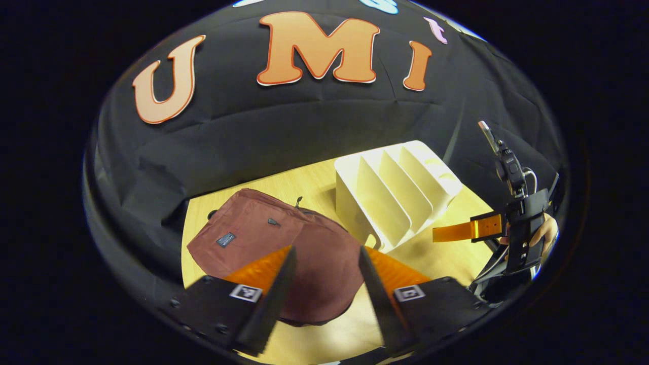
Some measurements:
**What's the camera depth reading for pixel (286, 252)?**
about 13.4 cm

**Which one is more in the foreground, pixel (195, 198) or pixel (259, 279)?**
pixel (259, 279)

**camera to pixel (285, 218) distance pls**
about 40.3 cm

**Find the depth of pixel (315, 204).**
about 50.3 cm

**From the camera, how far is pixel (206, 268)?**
about 25.9 cm

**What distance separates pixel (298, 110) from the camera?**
about 43.1 cm

